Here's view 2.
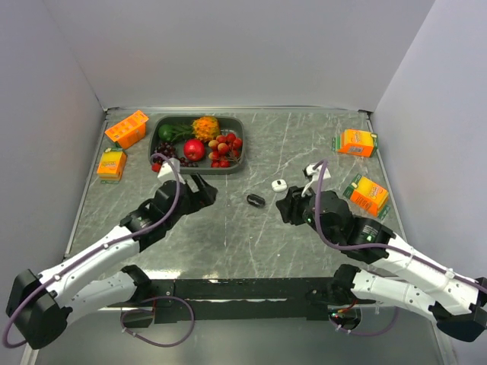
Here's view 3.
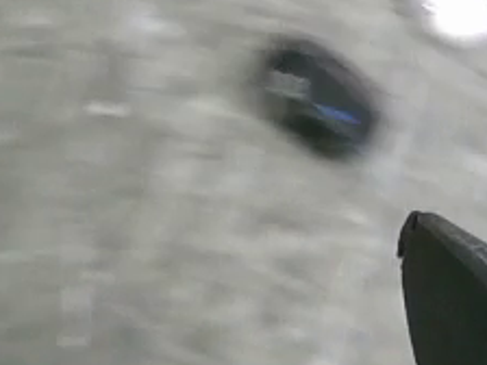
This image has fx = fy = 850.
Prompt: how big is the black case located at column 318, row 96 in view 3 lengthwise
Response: Looks like 60 mm.

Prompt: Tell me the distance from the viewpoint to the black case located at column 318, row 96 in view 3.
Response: 345 mm.

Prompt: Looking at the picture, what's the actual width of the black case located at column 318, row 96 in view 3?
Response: 37 mm, roughly.

